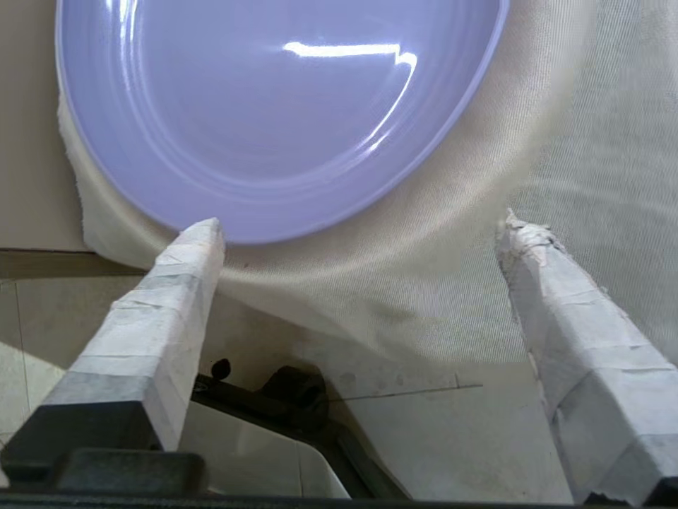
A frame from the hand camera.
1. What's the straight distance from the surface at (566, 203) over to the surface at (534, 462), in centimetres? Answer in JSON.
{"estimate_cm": 56.1}
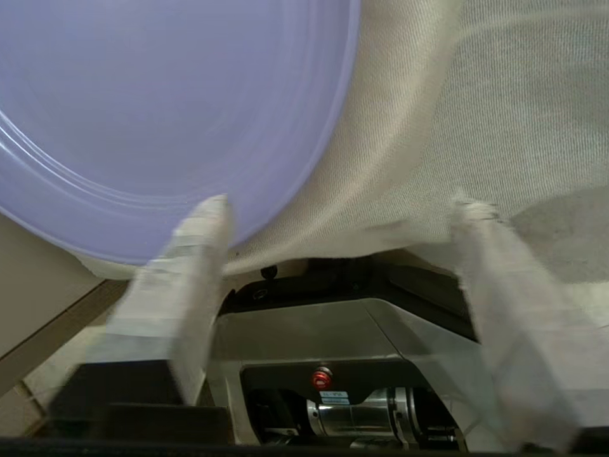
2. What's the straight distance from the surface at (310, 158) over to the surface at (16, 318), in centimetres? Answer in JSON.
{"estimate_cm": 20.0}
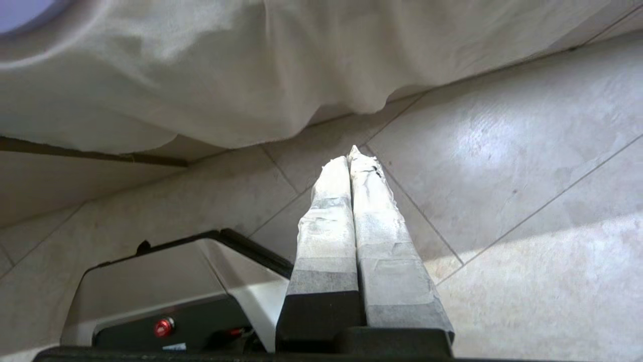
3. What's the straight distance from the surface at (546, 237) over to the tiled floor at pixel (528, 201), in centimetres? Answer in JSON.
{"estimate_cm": 8.2}
